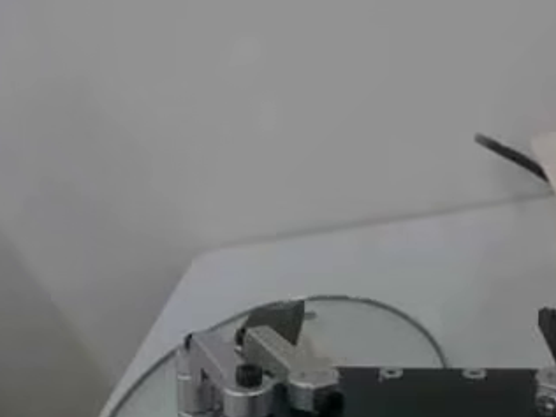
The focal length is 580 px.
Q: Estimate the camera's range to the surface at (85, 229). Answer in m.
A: 0.735m
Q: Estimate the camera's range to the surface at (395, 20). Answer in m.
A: 0.558m
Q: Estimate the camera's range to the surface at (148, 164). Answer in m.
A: 0.682m
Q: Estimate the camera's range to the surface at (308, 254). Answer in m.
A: 0.644m
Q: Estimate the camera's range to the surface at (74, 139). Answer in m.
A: 0.685m
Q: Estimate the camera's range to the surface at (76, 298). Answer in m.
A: 0.782m
